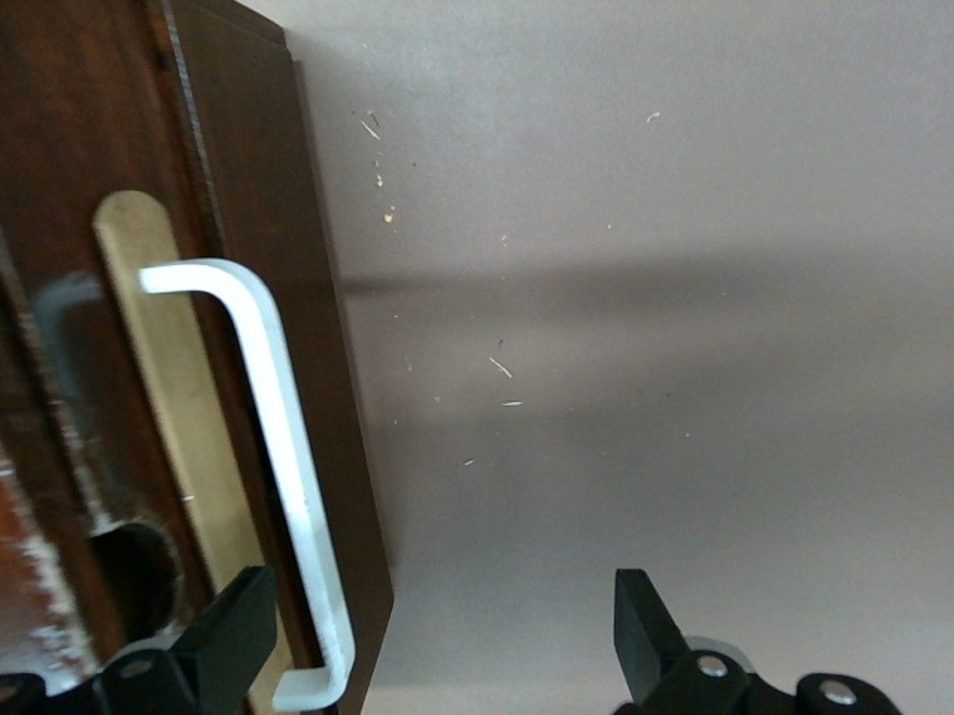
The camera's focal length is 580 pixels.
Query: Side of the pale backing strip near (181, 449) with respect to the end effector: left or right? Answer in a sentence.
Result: Aligning the TCP with the pale backing strip near (181, 449) requires a shift to the left.
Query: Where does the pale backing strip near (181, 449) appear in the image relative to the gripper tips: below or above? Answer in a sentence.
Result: The pale backing strip near (181, 449) appears above the gripper tips in the image.
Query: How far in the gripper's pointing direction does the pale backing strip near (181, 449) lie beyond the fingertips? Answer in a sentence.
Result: To be level with the pale backing strip near (181, 449), the gripper must still advance 10 mm.
